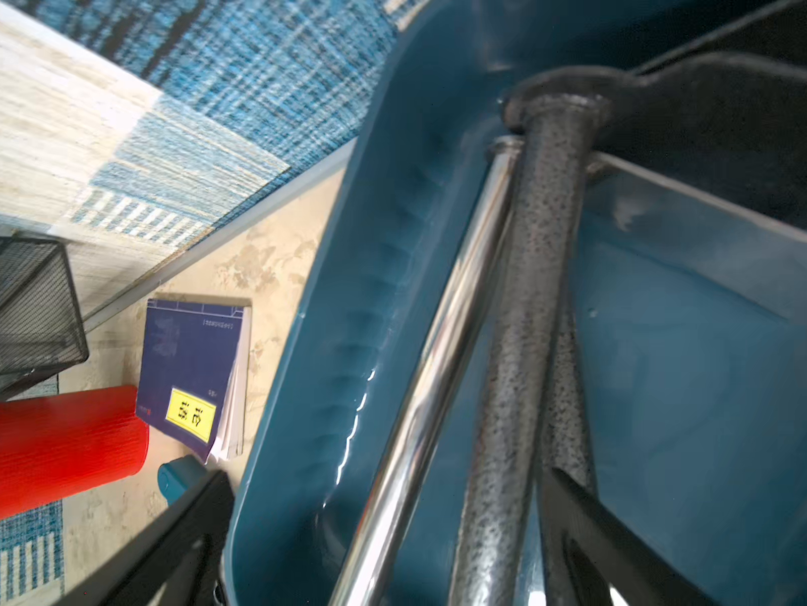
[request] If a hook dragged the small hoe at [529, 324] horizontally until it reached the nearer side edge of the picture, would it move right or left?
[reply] right
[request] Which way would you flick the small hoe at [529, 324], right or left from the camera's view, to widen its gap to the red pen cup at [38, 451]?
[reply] right
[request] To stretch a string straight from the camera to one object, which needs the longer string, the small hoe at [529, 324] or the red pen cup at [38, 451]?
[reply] the red pen cup
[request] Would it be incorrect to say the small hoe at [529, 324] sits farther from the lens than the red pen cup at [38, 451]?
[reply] yes
